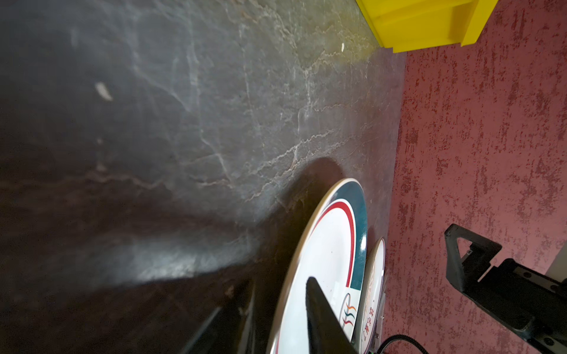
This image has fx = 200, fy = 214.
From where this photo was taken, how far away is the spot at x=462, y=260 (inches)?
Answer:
~9.5 in
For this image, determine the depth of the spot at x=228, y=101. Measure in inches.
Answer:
~3.0 in
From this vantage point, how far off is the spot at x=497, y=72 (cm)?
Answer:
~47.2 cm
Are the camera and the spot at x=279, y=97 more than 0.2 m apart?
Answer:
no
